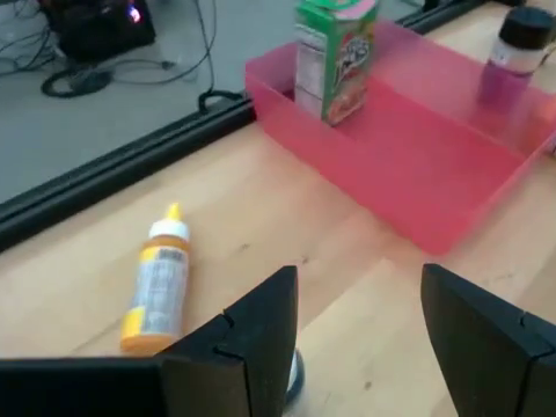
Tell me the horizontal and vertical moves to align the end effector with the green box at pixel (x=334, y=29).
left by 0.1 inches; up by 3.6 inches
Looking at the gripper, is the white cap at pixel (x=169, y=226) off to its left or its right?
left
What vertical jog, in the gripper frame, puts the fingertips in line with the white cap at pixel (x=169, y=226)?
down by 1.9 inches
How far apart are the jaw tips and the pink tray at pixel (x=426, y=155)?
approximately 11.6 inches
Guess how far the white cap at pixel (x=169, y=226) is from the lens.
approximately 10.8 inches
